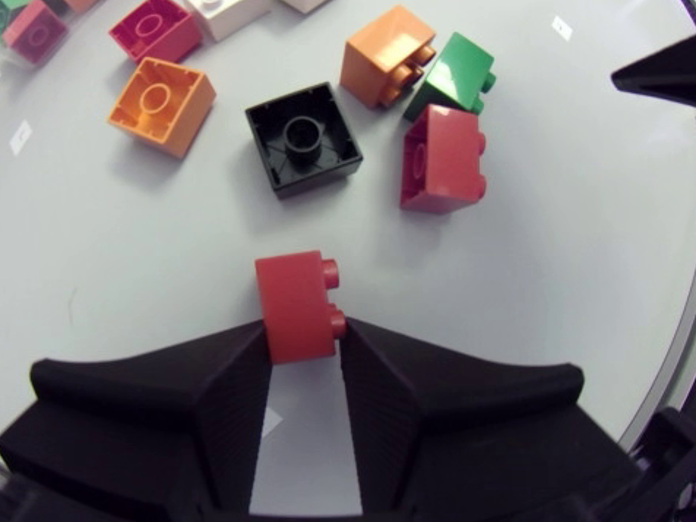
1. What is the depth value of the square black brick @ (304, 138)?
11.3 centimetres.
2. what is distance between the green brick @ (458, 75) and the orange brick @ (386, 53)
2.7 centimetres.
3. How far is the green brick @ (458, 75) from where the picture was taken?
10.0 centimetres.
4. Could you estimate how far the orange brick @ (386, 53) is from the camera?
9.8 centimetres.
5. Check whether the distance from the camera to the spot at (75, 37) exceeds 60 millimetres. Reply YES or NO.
YES.
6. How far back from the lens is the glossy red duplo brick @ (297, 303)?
9.2 centimetres.
